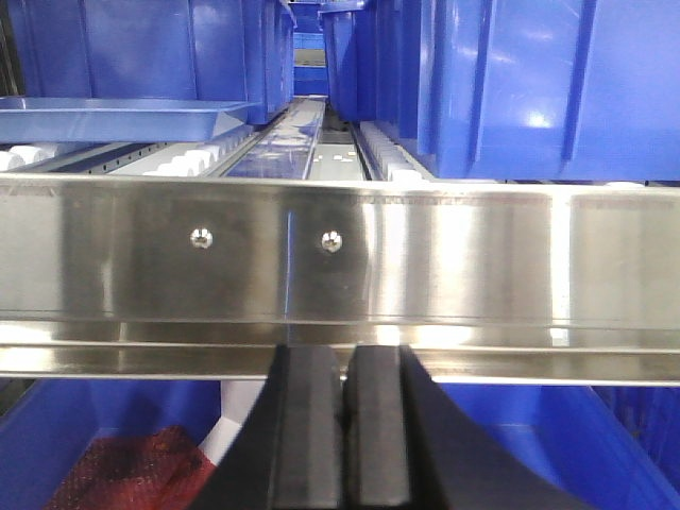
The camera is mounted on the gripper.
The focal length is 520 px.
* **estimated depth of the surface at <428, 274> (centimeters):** 24
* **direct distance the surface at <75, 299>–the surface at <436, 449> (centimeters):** 21
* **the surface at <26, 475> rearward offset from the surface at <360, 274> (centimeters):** 45
